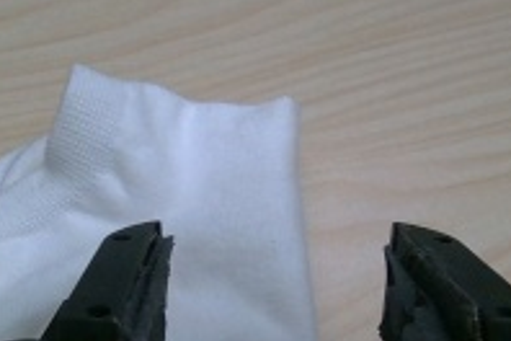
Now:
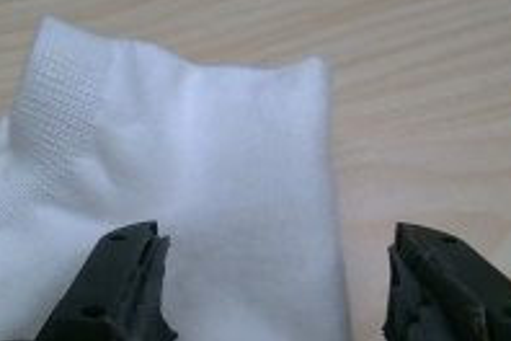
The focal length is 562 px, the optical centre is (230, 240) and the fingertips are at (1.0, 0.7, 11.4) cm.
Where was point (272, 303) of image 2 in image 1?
[251, 285]
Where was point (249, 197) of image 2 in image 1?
[233, 204]
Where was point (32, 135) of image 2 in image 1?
[64, 156]
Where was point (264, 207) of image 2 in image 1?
[245, 212]
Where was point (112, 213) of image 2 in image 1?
[126, 216]
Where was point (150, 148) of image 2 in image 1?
[156, 166]
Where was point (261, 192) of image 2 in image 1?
[244, 200]
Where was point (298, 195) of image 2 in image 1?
[272, 203]
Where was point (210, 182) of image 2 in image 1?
[203, 192]
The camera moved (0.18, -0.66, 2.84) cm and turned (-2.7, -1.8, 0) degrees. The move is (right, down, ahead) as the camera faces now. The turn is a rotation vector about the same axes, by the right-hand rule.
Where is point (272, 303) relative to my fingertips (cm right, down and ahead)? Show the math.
In image 1: (251, 285)
Lens distortion: small
With the camera's turn undone = (251, 285) rotated by (2.7, 1.8, 0) degrees = (269, 258)
Shift in y = 258 - 303 = -45 px
Pixels from centre = 258 - 240 = 18 px
Depth = (focal length × move down - pixels from centre × move ahead) / shift = (562 × (-0.66) - 18 × 2.84) / (-45) = (-370.92 - 51.12) / (-45) = -422.04 / (-45) = 9.4 cm
Right of the camera = (x - centre x) × depth / focal length = (272 - 230) × 9.4 / 562 = 0.7 cm
Down from the camera = (y - centre y) × depth / focal length = (303 - 240) × 9.4 / 562 = 1.1 cm
From the fingertips = (right, down, depth) - fingertips = (0.7, 1.1, 9.4) - (1.0, 0.7, 11.4) = (-0.3, 0.4, -2.0) cm
Would closing now pinch that exact spot? yes
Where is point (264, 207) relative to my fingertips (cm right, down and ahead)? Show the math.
In image 1: (245, 212)
Lens distortion: small
With the camera's turn undone = (245, 212) rotated by (2.7, 1.8, 0) degrees = (263, 185)
Shift in y = 185 - 207 = -22 px
Pixels from centre = 185 - 240 = -55 px
Depth = (focal length × move down - pixels from centre × move ahead) / shift = (562 × (-0.66) - (-55) × 2.84) / (-22) = (-370.92 - (-156.2)) / (-22) = -214.72 / (-22) = 9.8 cm
Right of the camera = (x - centre x) × depth / focal length = (264 - 230) × 9.8 / 562 = 0.6 cm
Down from the camera = (y - centre y) × depth / focal length = (207 - 240) × 9.8 / 562 = -0.6 cm
From the fingertips = (right, down, depth) - fingertips = (0.6, -0.6, 9.8) - (1.0, 0.7, 11.4) = (-0.4, -1.3, -1.6) cm
Would closing now pinch that exact spot? maybe
